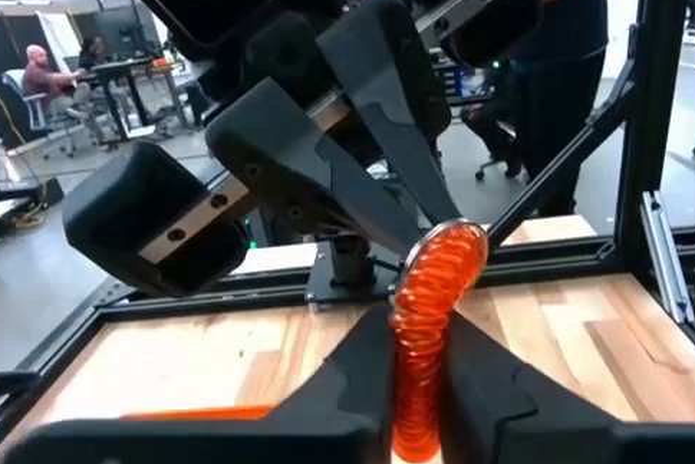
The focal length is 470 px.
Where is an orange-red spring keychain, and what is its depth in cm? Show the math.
Location: (447, 259)
Edges: (396, 453), (455, 220)
Apparent span = √((455 - 396)² + (453 - 220)²) = 240 px
Actual span ≈ 4.7 cm
Depth = focal length × actual span / apparent span = 470 × 4.7 / 240 = 9.2 cm
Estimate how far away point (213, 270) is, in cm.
19.0
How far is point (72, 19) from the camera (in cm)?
465.8
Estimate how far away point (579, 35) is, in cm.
174.7
